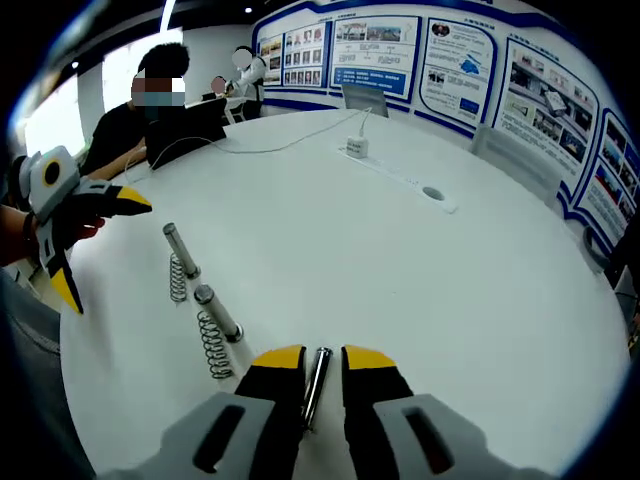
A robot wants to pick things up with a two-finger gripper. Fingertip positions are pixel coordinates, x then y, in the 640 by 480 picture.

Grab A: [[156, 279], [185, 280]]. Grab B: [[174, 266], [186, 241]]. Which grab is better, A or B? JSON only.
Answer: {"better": "B", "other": "misses"}

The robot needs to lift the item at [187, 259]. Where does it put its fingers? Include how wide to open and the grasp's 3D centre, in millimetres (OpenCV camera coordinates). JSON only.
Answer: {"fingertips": [[167, 253], [195, 253]], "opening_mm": 32, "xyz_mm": [-124, 6, 153]}

